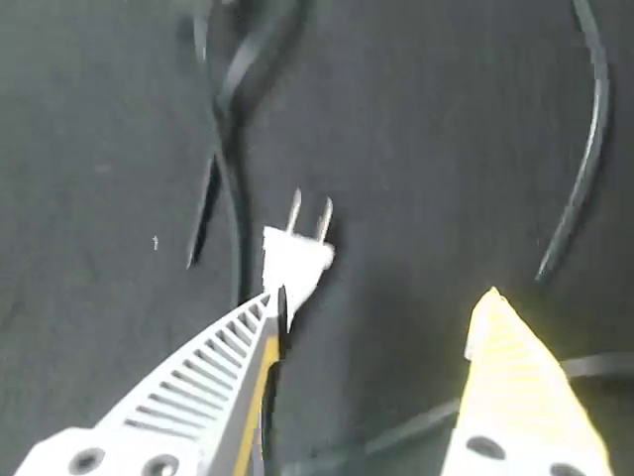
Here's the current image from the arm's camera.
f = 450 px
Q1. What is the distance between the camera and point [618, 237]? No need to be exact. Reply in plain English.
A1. Looks like 148 mm.

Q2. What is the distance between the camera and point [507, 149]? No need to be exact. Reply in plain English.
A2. Looks like 161 mm.

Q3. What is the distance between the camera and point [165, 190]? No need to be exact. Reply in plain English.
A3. Looks like 185 mm.

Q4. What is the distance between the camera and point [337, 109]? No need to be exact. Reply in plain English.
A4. Looks like 178 mm.

